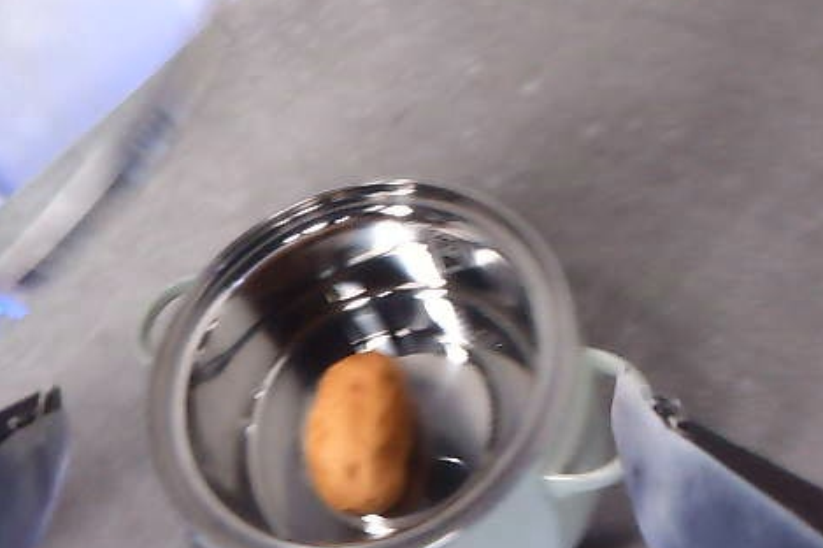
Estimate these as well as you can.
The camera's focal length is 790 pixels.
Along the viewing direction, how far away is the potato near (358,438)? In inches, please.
16.7 inches
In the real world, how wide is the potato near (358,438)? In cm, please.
6.1 centimetres
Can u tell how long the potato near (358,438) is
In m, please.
0.085 metres
